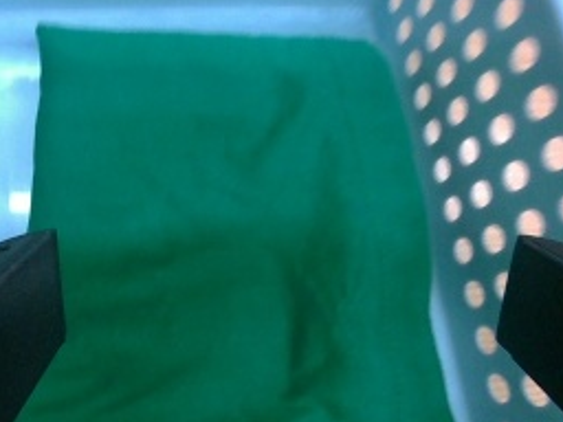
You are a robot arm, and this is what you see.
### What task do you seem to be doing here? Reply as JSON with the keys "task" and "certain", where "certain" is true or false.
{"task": "handling a green cloth, perhaps picking it up or putting it down", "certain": false}

### Which is the more faraway one, point [429, 104] or the folded green cloth at [229, 245]? Answer in JSON.
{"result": "point [429, 104]"}

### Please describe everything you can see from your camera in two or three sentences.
A green, slightly wrinkled piece of what looks like cloth lies flat on a pale blue surface, filling most of the view. Along the right is a bluish-grey wall or panel with rows of round holes that look pale orange. Two dark gripper fingers poke in from the left and right edges.

### What's the depth to point [207, 198] (millimetres)? No need to be exact. Answer in JSON.
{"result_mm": 154}

### Estimate the camera's range to point [172, 361]. (Unit: millimetres) No need to be exact. Answer in JSON.
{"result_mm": 138}

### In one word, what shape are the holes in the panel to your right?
Round

